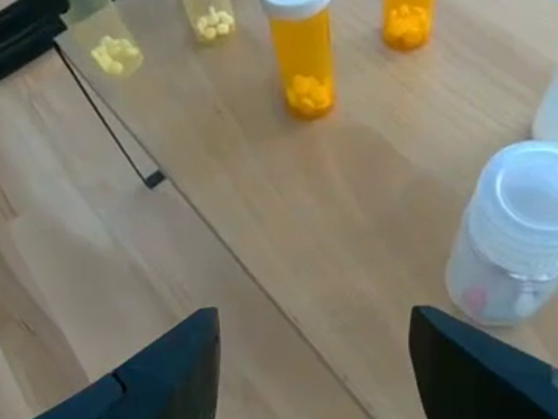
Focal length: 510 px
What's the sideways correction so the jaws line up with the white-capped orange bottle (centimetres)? left 0.2
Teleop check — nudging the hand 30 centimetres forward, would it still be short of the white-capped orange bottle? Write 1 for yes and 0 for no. 0
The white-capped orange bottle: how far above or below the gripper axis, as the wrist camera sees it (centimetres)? up 6.1
